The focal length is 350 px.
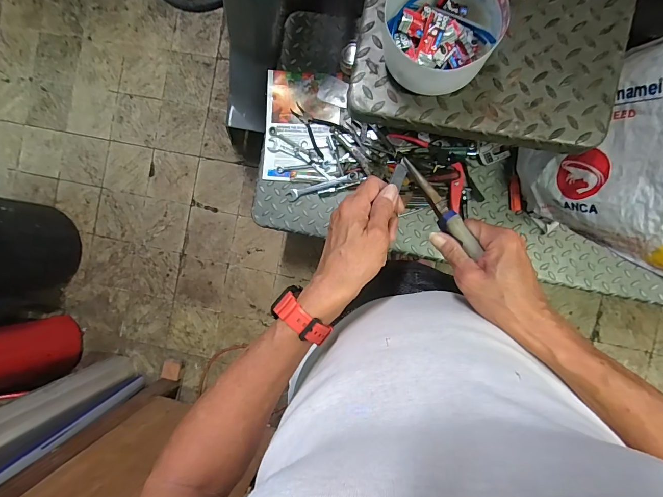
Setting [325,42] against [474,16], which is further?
[325,42]

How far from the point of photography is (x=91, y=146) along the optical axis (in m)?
1.545

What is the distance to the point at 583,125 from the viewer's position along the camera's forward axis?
572 mm

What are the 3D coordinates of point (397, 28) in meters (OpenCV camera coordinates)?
(0.101, -0.339, 0.543)

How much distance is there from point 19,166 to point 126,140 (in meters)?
0.537

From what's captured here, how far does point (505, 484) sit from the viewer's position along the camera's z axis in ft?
0.553

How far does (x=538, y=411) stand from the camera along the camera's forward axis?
0.790 feet

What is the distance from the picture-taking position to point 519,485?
0.167 m

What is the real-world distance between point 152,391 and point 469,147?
143.3cm

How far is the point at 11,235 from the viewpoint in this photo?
1.185 metres

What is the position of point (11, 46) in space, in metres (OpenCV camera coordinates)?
(-1.439, -0.912, 1.584)

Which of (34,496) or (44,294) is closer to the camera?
(34,496)

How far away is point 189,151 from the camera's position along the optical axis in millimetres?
1484

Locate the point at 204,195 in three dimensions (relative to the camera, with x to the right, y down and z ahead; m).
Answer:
(-0.533, -0.223, 1.479)

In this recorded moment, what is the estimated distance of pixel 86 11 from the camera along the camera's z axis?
1535 mm

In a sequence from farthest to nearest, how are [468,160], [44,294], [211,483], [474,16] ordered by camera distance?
[44,294], [468,160], [474,16], [211,483]

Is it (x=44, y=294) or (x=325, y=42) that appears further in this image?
(x=44, y=294)

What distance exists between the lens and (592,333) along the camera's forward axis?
134.1 cm

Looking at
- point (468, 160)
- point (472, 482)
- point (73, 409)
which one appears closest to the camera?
point (472, 482)

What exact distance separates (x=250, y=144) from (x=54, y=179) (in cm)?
92.4

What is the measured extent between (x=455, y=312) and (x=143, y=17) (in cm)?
182.6

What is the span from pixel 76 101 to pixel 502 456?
197.5 centimetres

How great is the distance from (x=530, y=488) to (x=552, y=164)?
0.764 meters
